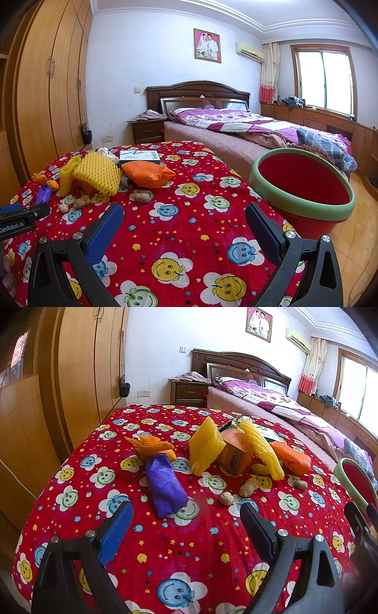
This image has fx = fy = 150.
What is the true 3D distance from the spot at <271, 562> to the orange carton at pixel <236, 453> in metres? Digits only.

0.144

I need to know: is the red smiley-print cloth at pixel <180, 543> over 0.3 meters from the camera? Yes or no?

No.

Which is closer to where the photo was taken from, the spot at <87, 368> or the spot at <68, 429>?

spot at <68, 429>

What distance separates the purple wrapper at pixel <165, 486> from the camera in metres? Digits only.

0.143

